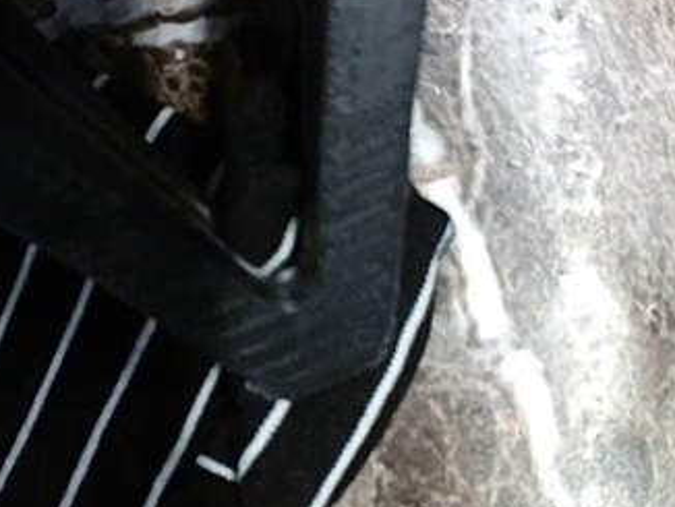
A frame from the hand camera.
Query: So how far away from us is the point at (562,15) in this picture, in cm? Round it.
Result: 10cm
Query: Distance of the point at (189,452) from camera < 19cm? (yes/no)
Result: Yes
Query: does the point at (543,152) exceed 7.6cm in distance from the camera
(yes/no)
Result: Yes
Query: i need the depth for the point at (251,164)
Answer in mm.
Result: 69mm
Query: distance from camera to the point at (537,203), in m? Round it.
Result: 0.10m
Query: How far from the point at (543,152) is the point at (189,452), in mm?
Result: 66mm
